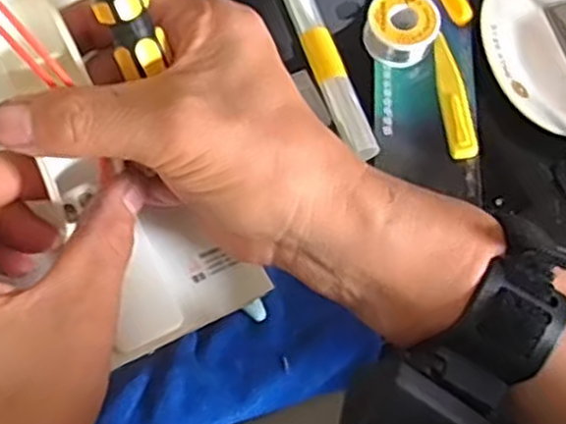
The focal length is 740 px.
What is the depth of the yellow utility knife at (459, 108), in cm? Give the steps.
Edge pixels: (442, 34), (476, 202)
True size parallel to the image plane ≈ 13.1 cm
Apparent size = √((476 - 442)² + (202 - 34)²) = 171 px
Depth = focal length × true size / apparent size = 740 × 13.1 / 171 = 56.7 cm
